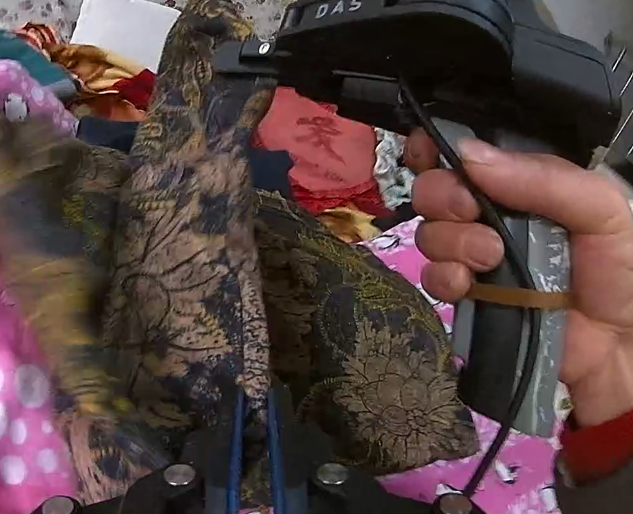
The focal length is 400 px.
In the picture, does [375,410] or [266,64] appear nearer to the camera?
[266,64]

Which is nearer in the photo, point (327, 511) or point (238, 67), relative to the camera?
point (327, 511)

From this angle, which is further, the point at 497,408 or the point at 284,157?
the point at 284,157

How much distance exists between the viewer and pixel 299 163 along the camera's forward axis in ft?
2.744

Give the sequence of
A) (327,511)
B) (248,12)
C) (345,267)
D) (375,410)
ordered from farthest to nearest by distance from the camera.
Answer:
(248,12)
(345,267)
(375,410)
(327,511)

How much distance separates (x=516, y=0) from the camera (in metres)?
0.096

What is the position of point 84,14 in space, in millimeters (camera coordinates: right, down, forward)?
(-423, -492, 566)

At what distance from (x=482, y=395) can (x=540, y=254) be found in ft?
0.170

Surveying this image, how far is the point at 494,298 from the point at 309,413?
17.8cm

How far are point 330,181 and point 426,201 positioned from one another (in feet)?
2.401

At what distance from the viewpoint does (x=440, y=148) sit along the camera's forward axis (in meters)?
0.128

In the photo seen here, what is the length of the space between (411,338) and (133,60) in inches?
25.59

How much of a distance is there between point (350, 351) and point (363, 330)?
0.083ft

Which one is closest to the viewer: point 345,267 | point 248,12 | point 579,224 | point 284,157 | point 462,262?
point 579,224

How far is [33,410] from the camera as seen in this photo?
14.1cm

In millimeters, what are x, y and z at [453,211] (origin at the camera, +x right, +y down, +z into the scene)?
(47, -16, 129)

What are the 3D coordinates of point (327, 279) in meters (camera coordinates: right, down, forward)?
(0.009, 0.018, 0.323)

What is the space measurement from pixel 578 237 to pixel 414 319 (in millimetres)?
285

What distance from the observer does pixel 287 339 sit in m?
0.275

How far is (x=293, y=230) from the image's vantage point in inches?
13.56

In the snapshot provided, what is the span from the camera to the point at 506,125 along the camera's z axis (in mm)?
119

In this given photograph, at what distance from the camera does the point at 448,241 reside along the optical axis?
0.430 feet

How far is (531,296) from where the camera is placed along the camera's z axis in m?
0.116
